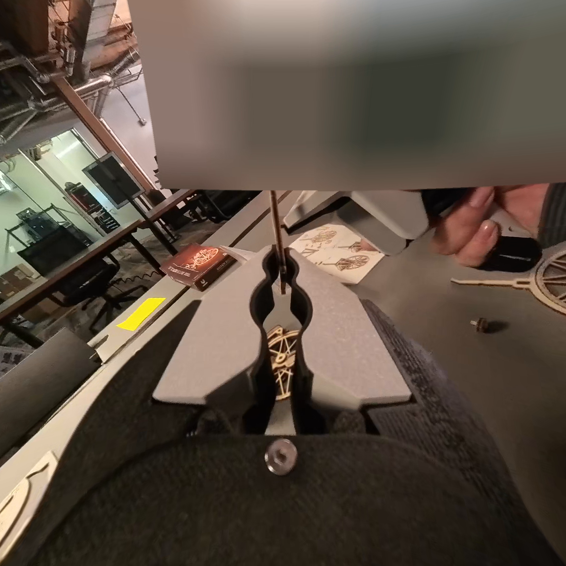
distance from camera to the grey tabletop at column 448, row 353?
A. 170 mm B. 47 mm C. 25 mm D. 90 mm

A. 170 mm

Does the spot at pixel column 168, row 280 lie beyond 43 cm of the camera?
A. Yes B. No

A. Yes

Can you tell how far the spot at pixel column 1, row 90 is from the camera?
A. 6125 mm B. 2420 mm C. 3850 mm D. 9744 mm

C. 3850 mm

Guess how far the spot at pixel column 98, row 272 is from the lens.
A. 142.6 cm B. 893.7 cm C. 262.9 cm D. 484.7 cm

C. 262.9 cm

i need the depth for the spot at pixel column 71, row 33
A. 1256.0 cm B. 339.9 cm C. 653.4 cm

B. 339.9 cm

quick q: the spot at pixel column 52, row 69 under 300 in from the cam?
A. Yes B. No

A. Yes

